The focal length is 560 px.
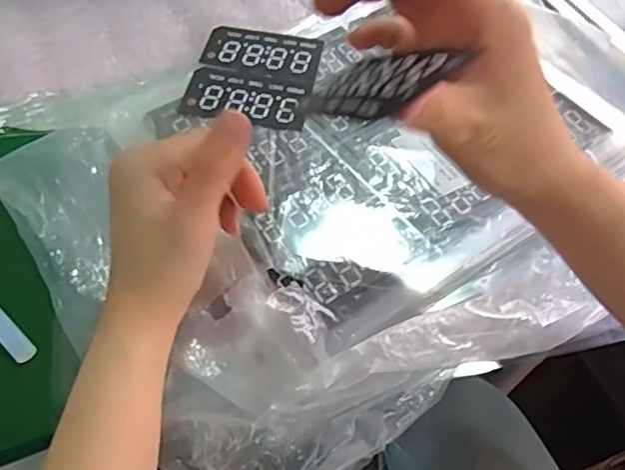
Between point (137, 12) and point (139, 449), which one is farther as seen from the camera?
point (137, 12)

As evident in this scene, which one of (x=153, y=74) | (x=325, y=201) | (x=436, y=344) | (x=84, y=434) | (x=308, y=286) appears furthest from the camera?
(x=153, y=74)

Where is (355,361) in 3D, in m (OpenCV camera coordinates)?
(0.023, 0.066, 0.290)

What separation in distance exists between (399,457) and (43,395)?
356 millimetres

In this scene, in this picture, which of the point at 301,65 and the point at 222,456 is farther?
the point at 301,65

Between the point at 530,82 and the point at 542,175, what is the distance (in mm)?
40

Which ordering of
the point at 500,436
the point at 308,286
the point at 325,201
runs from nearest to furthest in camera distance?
1. the point at 308,286
2. the point at 325,201
3. the point at 500,436

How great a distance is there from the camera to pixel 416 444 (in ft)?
1.707

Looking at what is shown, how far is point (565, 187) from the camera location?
0.246 m

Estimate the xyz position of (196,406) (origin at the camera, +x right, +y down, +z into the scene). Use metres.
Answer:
(-0.063, 0.092, 0.302)

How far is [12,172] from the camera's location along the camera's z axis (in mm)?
373

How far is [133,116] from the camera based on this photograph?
406 millimetres

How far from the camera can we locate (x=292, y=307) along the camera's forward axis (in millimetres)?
311

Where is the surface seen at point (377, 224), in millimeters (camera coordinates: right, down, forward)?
(42, -7, 359)

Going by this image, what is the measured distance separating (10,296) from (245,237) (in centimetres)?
14.1

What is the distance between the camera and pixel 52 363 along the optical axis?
308 millimetres

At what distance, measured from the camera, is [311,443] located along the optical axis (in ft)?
0.903

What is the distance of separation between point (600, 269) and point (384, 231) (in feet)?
0.425

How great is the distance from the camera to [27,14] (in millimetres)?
460

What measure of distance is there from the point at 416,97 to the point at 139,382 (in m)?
0.184

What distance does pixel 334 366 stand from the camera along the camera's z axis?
290 millimetres

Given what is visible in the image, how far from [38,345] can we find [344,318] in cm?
17.2

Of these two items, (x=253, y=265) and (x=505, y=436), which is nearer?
(x=253, y=265)
